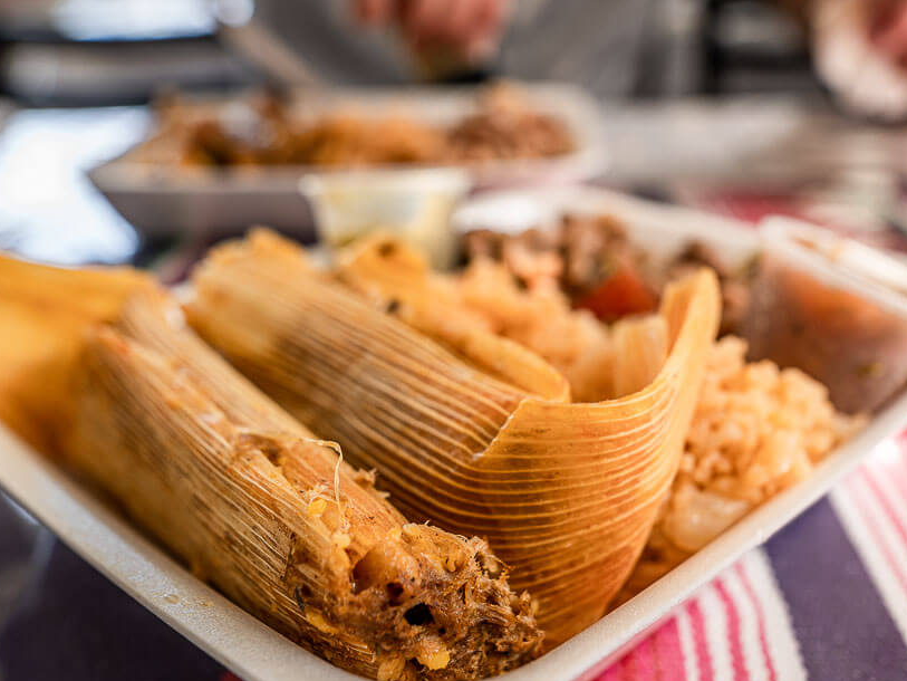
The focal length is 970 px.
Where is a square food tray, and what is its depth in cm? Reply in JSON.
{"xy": [280, 184], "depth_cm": 40.5}
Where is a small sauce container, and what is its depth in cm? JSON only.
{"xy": [842, 313], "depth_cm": 24.1}
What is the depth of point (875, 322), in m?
0.236
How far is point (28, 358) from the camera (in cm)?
23.8
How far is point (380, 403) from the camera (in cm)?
20.2
